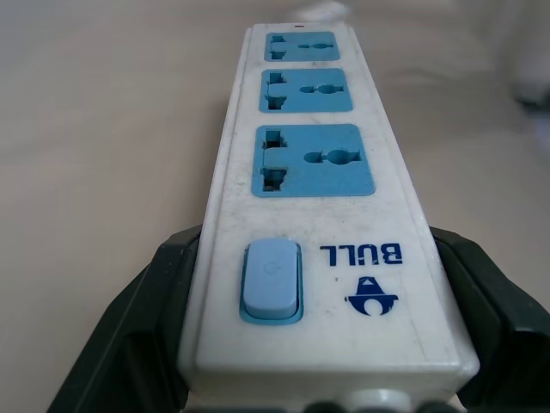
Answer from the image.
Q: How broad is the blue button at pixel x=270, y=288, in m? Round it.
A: My estimate is 0.01 meters.
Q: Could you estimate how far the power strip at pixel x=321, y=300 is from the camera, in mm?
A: Looks like 67 millimeters.
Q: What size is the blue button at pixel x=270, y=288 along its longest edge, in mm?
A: Around 17 millimeters long.
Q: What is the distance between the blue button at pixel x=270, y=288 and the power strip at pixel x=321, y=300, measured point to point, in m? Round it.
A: They're about 0.01 meters apart.
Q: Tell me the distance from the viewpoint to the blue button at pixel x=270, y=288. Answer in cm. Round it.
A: It's roughly 7 centimeters from the lens.
